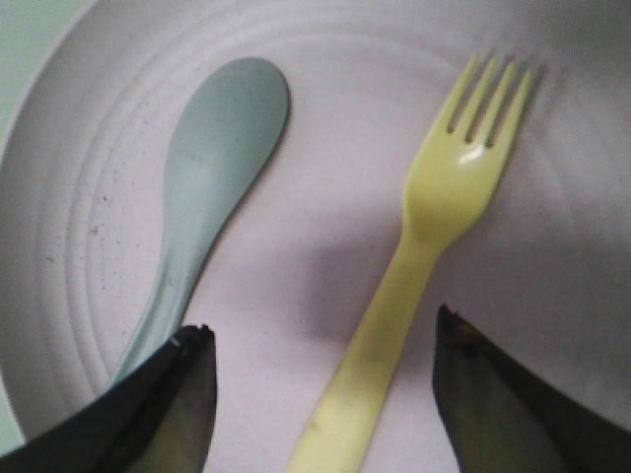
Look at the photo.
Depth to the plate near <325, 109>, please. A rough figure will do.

164 millimetres

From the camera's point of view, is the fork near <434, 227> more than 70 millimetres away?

yes

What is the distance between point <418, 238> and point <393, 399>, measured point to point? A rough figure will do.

56 millimetres

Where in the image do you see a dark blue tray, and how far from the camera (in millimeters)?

not found

